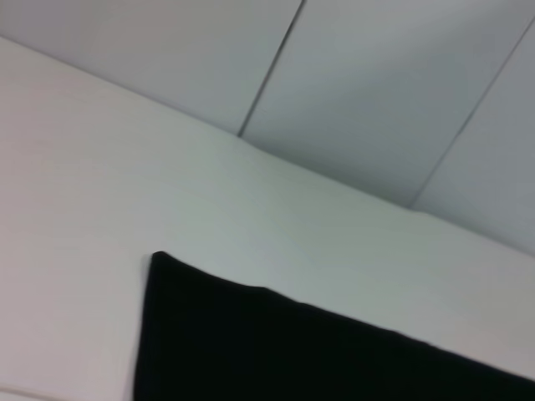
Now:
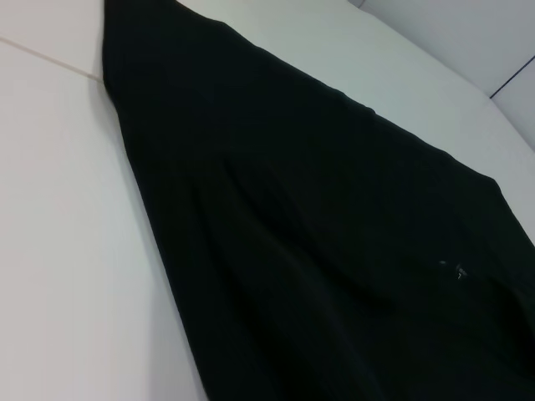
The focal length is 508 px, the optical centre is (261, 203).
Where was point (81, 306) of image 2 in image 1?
out of view
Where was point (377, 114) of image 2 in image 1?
[440, 347]
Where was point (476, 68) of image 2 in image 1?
out of view
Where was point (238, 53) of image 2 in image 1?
[277, 318]
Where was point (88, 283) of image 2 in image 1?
out of view
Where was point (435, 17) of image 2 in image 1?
[490, 206]
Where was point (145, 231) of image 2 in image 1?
out of view
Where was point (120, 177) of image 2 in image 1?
out of view
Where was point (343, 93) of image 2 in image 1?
[397, 332]
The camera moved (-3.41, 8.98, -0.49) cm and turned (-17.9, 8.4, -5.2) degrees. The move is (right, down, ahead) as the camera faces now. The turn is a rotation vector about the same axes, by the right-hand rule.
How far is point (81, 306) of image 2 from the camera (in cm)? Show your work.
In image 1: out of view, so can't triangulate
Depth ≈ 19.7 cm
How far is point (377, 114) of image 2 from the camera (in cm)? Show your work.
In image 1: (440, 347)
Lens distortion: small
Without the rotation = (440, 347) rotated by (17.9, -8.4, 5.2) degrees = (348, 193)
Parallax in y = 193 − 114 = 79 px
Pixels from centre = 193 − 203 = -10 px
Depth = (focal length × move down − pixels from centre × move ahead) / parallax = (508 × 8.98 − (-10) × (-0.49)) / 79 = (4561.84 − 4.9) / 79 = 4556.94 / 79 = 57.7 cm
